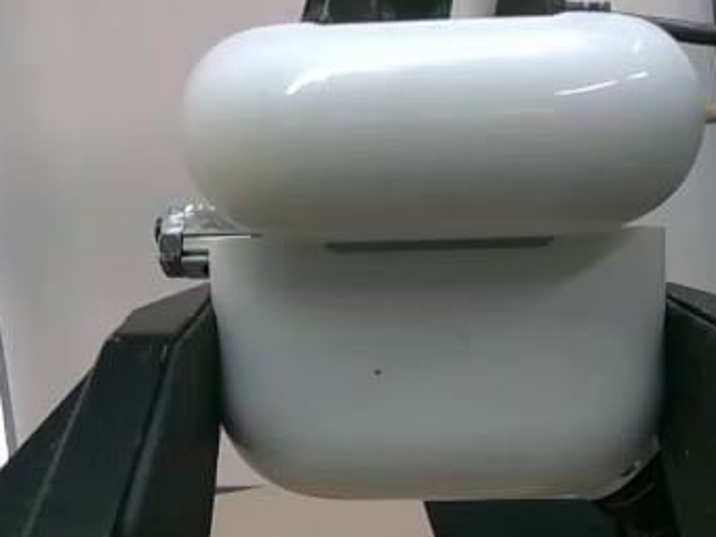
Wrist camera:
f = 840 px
(1) Let me know the depth of the point at (403, 142). (in cm) Reply in plain English.
Solution: The point at (403, 142) is at a depth of 7.2 centimetres.
(2) how far away is the point at (403, 142) from the point at (693, 133)
(in cm) Reply in plain English.
Solution: Between the point at (693, 133) and the point at (403, 142), the distance is 2.7 centimetres.
(3) Compute the norm of the vector from the point at (382, 55) to the point at (439, 129). (in cm) Reply in plain English.
Solution: The Euclidean distance from the point at (382, 55) to the point at (439, 129) measures 0.8 centimetres.
(4) Taking depth into account, what's the distance between the point at (316, 203) and the point at (500, 95) (cm)? Reply in plain English.
Solution: Between the point at (316, 203) and the point at (500, 95), the distance is 1.9 centimetres.
(5) Say the depth of the point at (439, 129). (in cm) Reply in plain English.
Solution: In this image, the depth of the point at (439, 129) is roughly 7.2 centimetres.
(6) What is the depth value of the point at (316, 203) (cm)? Reply in plain English.
Solution: The point at (316, 203) lies at roughly 7.6 centimetres from the camera.
(7) Depth reading at the point at (266, 415) (cm)? Reply in plain English.
Solution: The range from the camera to the point at (266, 415) is 8.9 centimetres.
(8) Is the point at (382, 55) at less than 3.8 centimetres from the camera? True or false?
Solution: False.
